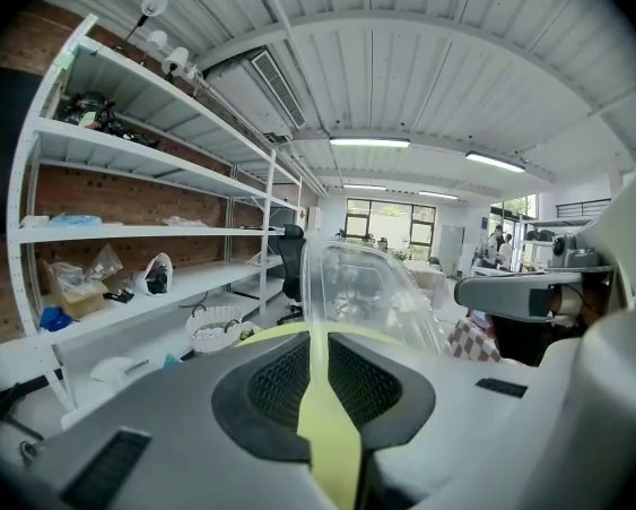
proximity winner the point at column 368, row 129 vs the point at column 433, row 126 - the point at column 433, row 126
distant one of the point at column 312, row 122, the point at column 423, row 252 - the point at column 423, row 252
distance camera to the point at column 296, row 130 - 2.7 m
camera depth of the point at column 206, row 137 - 1.2 m
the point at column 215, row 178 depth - 1.1 m
